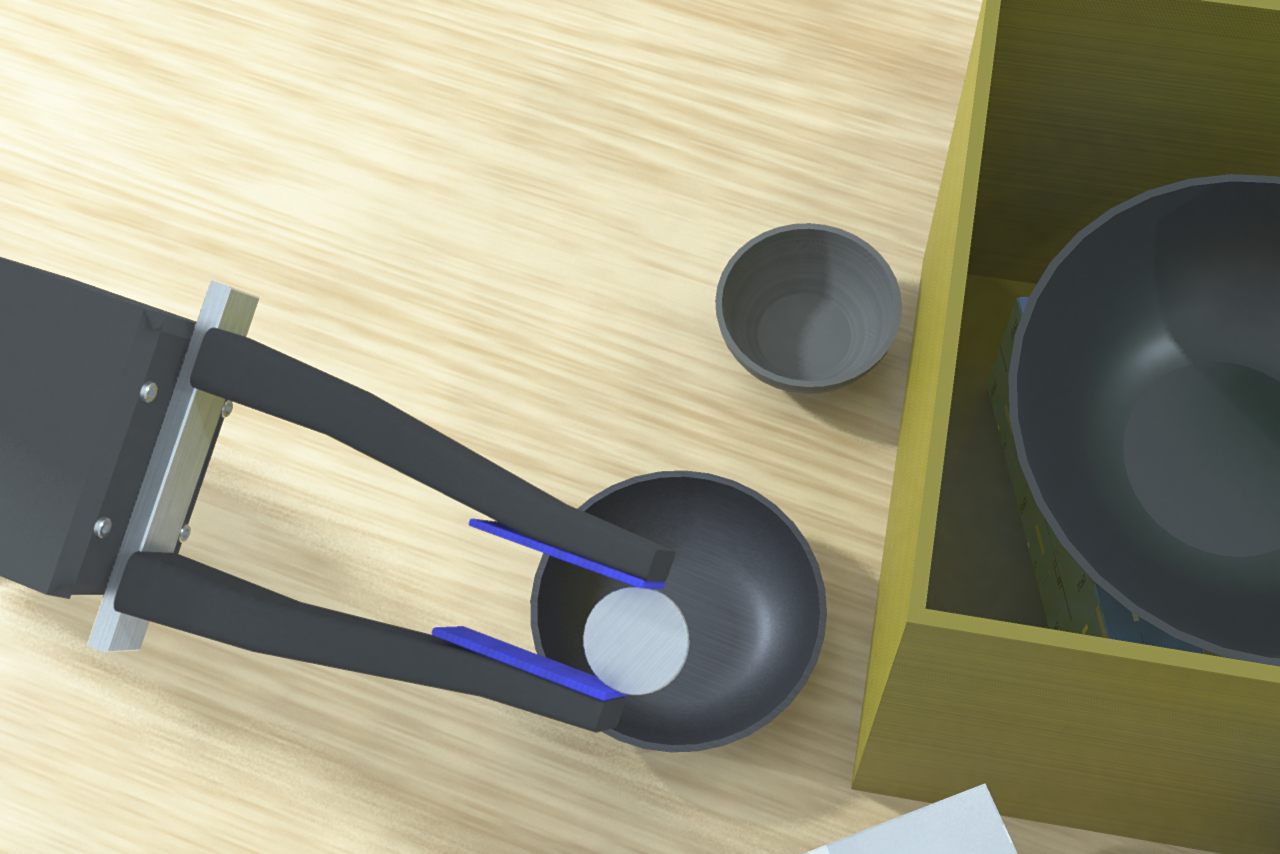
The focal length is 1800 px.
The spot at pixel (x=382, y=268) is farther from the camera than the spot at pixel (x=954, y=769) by 6.7 inches.
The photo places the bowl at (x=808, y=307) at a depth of 33.6 inches.
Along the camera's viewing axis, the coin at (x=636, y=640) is 16.2 inches out.
